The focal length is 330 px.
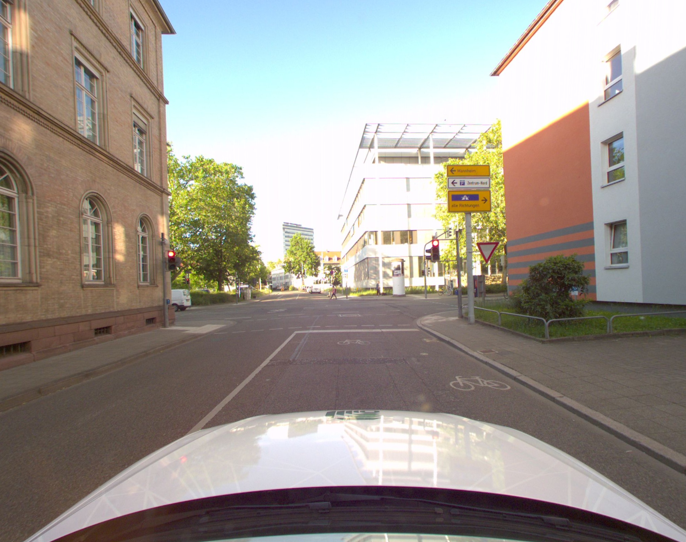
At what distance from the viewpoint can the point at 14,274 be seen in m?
7.80

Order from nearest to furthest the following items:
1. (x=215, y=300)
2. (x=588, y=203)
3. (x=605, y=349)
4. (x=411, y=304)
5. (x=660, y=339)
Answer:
1. (x=605, y=349)
2. (x=660, y=339)
3. (x=588, y=203)
4. (x=411, y=304)
5. (x=215, y=300)

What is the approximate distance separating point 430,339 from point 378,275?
124ft

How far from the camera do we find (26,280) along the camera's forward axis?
7.87m

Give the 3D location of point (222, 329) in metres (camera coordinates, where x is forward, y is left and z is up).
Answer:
(13.80, 5.04, -2.42)

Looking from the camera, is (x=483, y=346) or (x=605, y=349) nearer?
(x=605, y=349)

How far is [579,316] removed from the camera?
8748 mm

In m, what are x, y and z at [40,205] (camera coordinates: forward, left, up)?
(8.24, 7.36, 1.55)

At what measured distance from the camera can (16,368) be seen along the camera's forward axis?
22.9ft

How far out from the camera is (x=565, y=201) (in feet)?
43.0

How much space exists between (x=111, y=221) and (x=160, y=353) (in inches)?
201

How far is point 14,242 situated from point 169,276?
726 cm

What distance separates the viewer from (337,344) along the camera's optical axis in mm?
8624

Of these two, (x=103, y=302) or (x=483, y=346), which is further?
(x=103, y=302)

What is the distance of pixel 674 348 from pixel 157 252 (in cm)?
1651

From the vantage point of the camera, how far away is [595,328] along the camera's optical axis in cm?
787

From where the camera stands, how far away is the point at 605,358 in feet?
18.8

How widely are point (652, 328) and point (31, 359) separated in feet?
46.6

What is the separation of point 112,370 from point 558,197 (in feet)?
52.4

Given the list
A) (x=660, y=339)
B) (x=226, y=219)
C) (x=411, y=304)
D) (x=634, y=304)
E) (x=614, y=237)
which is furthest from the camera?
(x=226, y=219)

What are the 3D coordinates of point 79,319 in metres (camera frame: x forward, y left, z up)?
(9.21, 7.26, -1.35)

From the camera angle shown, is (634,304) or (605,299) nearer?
(634,304)

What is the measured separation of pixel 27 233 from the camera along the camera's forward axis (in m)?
7.94
